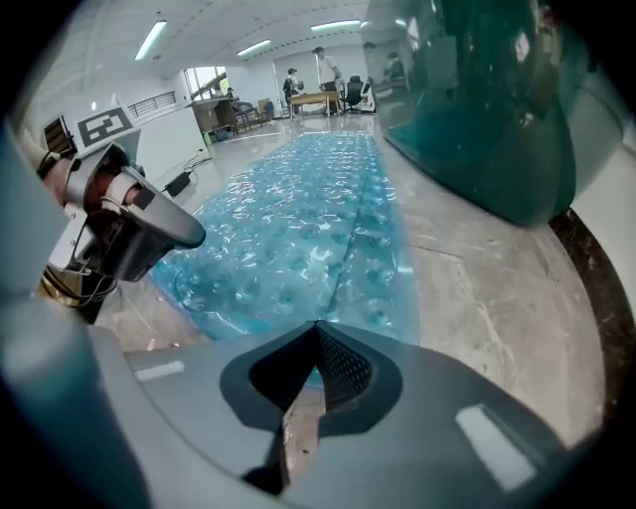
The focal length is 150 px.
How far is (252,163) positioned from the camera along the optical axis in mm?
445

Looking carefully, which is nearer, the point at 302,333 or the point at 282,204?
the point at 302,333

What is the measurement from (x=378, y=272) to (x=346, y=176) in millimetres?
233

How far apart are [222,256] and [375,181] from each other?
29.7 cm

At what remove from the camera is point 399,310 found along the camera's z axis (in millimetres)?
118

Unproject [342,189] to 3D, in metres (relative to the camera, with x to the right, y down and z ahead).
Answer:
(0.045, -0.112, 0.258)

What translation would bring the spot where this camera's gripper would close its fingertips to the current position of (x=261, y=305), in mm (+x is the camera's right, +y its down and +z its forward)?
(-52, 5, 40)

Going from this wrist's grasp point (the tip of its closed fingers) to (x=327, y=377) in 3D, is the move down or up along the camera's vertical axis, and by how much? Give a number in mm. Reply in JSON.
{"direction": "down", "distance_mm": 37}

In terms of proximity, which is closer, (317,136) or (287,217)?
(287,217)

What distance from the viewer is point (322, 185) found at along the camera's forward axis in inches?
10.87

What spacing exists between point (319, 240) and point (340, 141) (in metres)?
0.557

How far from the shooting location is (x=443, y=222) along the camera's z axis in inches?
7.35

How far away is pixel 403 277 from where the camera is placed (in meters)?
0.138

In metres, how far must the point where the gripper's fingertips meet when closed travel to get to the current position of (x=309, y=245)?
0.091

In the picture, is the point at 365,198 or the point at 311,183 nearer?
the point at 365,198

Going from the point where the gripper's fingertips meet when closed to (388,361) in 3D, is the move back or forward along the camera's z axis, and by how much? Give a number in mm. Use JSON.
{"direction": "back", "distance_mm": 47}

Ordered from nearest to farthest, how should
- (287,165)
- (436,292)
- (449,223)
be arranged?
(436,292) → (449,223) → (287,165)

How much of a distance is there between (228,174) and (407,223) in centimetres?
51.9

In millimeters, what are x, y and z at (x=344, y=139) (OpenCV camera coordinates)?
(114, -475, 547)

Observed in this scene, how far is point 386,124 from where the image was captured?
475 millimetres

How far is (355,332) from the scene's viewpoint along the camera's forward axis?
0.090 m

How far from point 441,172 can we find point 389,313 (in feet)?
1.068

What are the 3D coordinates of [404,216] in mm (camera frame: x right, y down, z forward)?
(128, -51, 198)

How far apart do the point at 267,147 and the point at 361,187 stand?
1.917 feet

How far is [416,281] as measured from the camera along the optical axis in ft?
0.438

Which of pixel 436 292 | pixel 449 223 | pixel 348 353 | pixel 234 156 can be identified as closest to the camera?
pixel 348 353

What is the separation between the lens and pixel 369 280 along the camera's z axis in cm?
14.0
